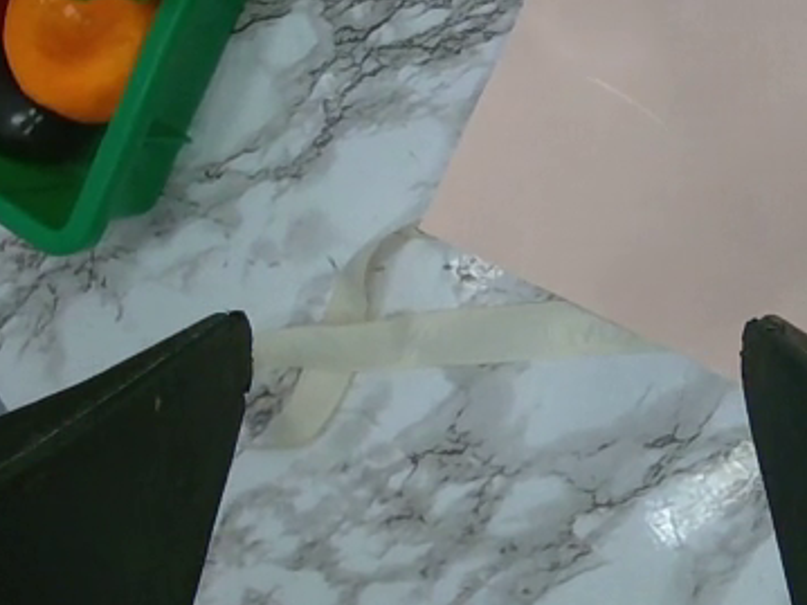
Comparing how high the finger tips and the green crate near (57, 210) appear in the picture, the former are lower.
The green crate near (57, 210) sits 12.8 in from the gripper's fingertips.
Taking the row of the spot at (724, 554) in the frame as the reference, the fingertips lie above it.
